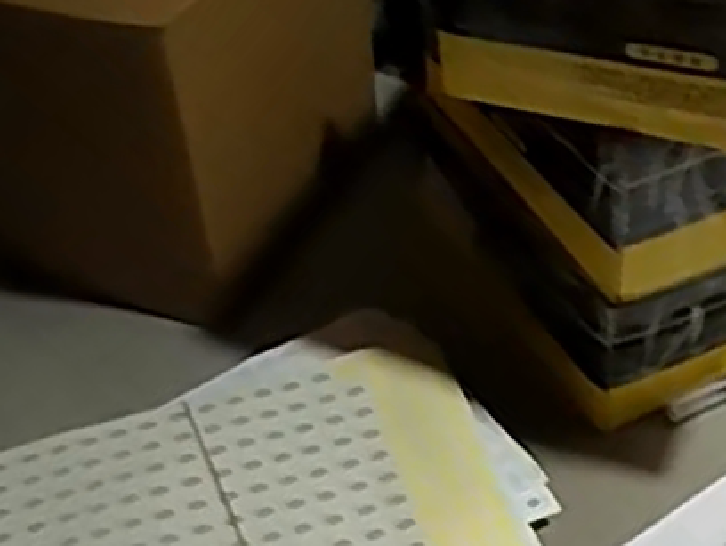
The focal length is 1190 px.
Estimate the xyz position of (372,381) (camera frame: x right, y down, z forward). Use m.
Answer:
(0.004, 0.045, 0.490)

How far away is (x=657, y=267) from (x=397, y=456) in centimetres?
12.4

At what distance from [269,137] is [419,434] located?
172mm

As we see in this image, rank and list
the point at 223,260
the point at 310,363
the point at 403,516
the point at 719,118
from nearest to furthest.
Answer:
the point at 719,118 → the point at 403,516 → the point at 310,363 → the point at 223,260

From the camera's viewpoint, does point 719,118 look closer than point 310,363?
Yes

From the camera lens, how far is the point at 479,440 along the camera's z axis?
0.468 m

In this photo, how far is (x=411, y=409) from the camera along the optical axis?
479 mm

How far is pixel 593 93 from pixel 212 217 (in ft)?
0.731

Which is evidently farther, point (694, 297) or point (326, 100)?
point (326, 100)

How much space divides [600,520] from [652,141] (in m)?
0.150

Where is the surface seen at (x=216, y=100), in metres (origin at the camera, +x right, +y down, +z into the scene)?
(-0.061, -0.073, 0.506)

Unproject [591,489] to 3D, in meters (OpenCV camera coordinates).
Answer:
(0.091, 0.086, 0.467)

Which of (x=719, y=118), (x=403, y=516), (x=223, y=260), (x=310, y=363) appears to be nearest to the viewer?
(x=719, y=118)

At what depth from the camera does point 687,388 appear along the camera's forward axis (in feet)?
1.598

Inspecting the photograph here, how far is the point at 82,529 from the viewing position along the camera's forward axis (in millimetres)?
447

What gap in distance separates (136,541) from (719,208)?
0.808 feet

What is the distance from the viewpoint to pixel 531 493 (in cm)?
45.5

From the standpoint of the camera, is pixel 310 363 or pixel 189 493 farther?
pixel 310 363

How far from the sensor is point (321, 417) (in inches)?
18.89

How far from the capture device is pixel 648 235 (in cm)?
42.3

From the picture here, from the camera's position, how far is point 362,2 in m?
0.595

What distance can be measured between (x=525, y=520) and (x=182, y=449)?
13.6 centimetres

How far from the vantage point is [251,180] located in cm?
56.9
